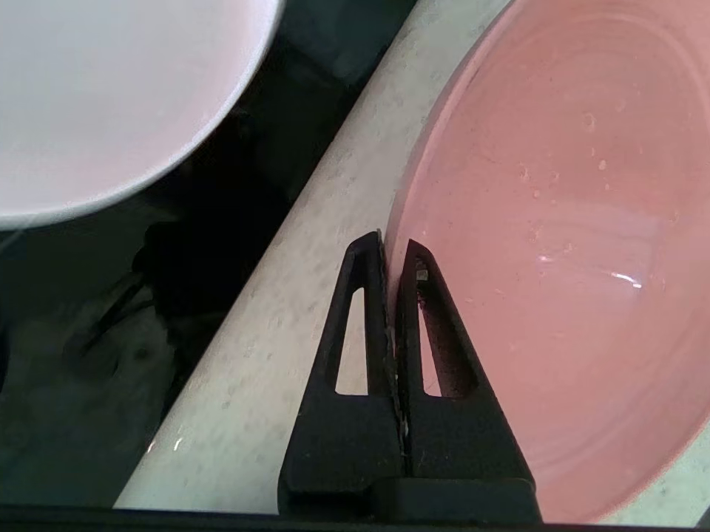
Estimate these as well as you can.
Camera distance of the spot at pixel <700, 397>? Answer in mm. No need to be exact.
210
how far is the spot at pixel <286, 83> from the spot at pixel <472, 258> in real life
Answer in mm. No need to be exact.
93
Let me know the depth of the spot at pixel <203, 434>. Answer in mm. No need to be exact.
176
